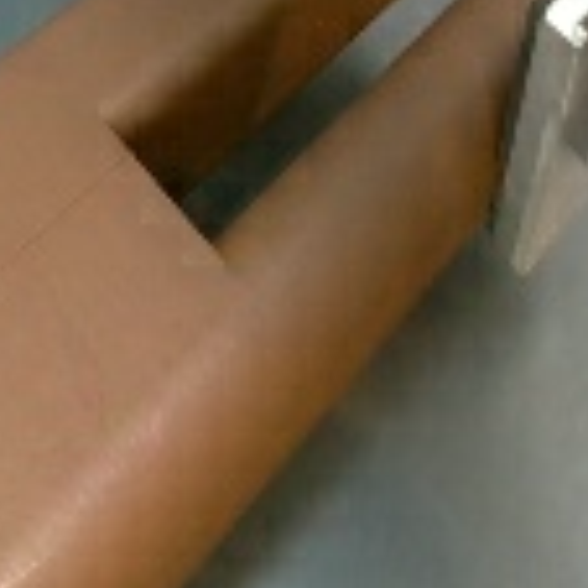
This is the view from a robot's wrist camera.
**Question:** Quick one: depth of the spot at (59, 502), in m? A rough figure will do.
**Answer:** 0.10 metres

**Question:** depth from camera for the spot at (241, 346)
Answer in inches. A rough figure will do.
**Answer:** 4 inches

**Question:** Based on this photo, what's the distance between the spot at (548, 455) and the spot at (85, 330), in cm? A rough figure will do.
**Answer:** 8 centimetres

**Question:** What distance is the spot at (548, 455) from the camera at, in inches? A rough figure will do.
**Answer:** 5 inches

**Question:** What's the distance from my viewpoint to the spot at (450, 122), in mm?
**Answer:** 131 millimetres

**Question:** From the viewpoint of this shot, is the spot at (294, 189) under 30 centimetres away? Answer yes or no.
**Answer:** Yes

